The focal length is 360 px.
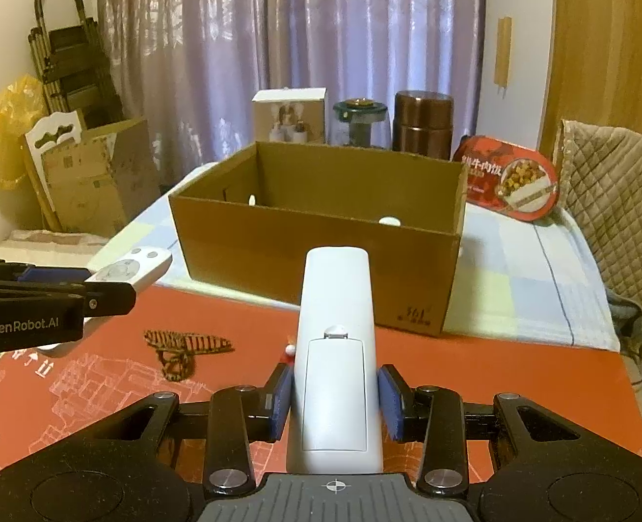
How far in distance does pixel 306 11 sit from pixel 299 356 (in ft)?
5.014

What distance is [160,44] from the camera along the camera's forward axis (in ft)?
4.762

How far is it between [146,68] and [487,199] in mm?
1747

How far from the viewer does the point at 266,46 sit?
4.497 feet

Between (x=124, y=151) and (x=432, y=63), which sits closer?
(x=124, y=151)

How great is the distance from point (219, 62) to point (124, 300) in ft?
5.388

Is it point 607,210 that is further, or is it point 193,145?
point 193,145

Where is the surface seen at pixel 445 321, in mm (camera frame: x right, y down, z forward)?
(141, 68, 396)

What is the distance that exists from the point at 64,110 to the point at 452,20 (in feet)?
5.823

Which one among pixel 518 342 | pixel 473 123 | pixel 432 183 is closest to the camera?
pixel 518 342

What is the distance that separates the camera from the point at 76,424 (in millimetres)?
287

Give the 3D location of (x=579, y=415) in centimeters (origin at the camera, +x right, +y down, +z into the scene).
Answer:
(25.5, 14.9, 27.2)

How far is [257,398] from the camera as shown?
95 millimetres

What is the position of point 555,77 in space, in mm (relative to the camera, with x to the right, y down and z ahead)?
(448, -366, 540)

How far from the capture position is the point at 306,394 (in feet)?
0.420

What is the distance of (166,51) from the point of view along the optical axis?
1.467 metres

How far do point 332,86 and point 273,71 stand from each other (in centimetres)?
26.0

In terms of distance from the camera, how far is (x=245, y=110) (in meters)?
1.587

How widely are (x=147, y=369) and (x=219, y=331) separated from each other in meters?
0.094

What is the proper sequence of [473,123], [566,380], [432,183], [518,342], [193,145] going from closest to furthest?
[566,380] < [518,342] < [432,183] < [473,123] < [193,145]

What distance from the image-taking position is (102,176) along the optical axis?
1089 millimetres

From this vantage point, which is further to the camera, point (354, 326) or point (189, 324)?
point (189, 324)

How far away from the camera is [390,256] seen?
34.2 centimetres
